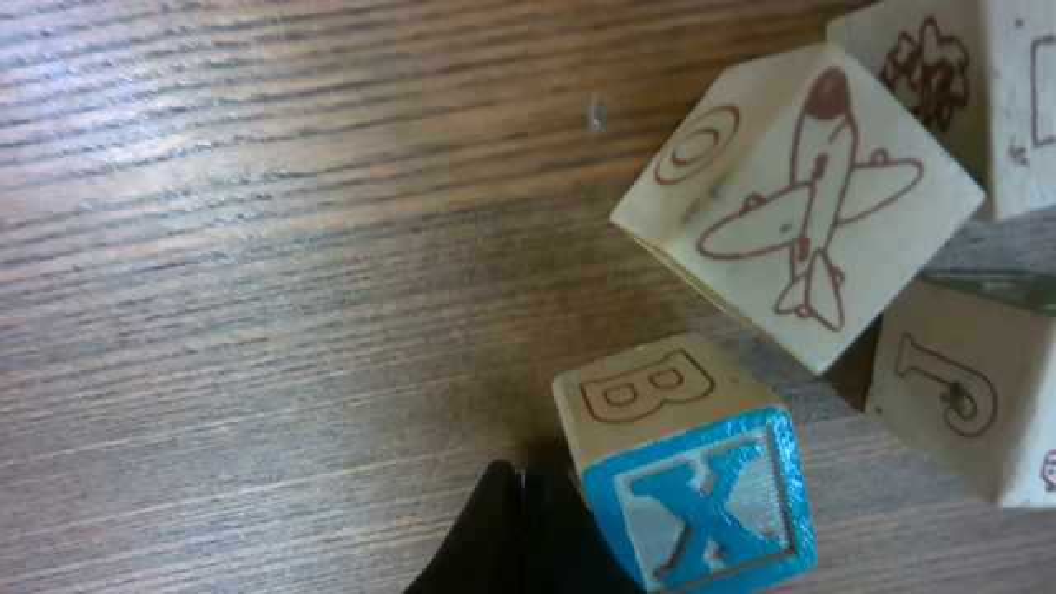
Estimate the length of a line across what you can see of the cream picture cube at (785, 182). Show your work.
Real size ≈ 3.8 cm
Opposite edges: (695, 109), (907, 280)
Apparent size = √((907 - 695)² + (280 - 109)²) = 272 px
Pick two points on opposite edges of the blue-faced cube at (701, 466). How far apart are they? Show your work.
Real size ≈ 3.1 cm
Opposite edges: (587, 501), (794, 439)
Apparent size = √((794 - 587)² + (501 - 439)²) = 216 px
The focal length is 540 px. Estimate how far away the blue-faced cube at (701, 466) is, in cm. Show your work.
Distance from the camera = focal length · real size / apparent size = 540 · 3.1 / 216 = 7.8 cm
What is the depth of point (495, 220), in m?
0.092
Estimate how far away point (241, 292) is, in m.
0.092
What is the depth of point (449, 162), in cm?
8.9
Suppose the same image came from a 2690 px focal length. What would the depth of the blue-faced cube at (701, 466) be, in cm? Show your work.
Distance from the camera = focal length · real size / apparent size = 2690 · 3.1 / 216 = 38.6 cm
